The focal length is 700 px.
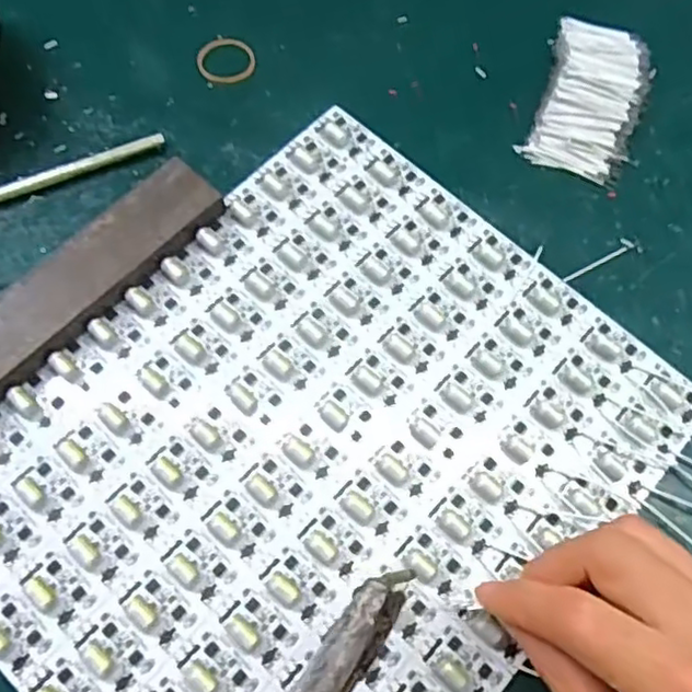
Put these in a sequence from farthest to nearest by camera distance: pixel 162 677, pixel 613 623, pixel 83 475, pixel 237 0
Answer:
pixel 237 0 → pixel 83 475 → pixel 162 677 → pixel 613 623

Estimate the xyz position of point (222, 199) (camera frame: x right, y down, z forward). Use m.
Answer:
(-0.061, -0.072, 0.346)

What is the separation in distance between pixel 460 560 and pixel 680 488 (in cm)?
10.5

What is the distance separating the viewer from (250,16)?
1.324ft

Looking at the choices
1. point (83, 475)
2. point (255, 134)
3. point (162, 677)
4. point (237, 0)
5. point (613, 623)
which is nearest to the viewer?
point (613, 623)

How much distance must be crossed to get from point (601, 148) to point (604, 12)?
99 millimetres

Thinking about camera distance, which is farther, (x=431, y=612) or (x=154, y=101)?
(x=154, y=101)

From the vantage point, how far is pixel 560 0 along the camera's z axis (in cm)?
41.2

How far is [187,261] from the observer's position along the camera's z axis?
13.43 inches

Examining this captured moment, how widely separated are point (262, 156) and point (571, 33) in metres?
0.19

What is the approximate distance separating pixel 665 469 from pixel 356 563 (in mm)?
145

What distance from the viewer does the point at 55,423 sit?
12.20 inches

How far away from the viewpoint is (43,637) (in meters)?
0.28

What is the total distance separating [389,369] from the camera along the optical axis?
32.5 cm

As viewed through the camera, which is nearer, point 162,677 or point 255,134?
point 162,677

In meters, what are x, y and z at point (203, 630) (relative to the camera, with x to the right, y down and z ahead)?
(-0.057, 0.113, 0.281)

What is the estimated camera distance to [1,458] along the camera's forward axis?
0.30 meters

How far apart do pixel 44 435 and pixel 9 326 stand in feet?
0.17

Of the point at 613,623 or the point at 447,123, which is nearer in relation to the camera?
the point at 613,623

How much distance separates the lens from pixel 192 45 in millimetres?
390

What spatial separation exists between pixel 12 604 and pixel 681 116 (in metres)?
0.41

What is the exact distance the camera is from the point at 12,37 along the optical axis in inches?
15.15

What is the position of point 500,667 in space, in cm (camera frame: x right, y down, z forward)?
(6.2, 12.8, 28.1)
